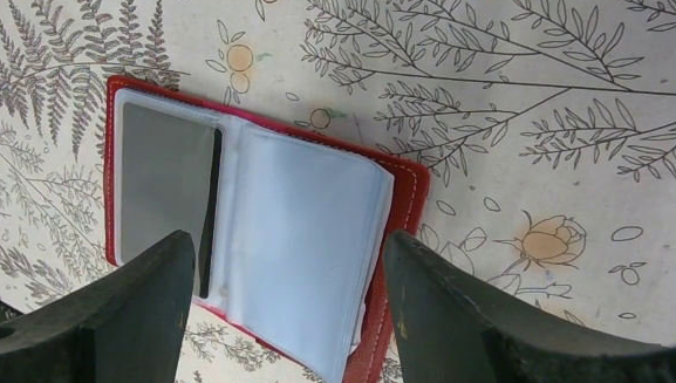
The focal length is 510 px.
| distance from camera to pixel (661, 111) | 5.9 inches. |
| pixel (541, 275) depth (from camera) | 7.0 inches. |
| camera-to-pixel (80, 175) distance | 10.5 inches. |
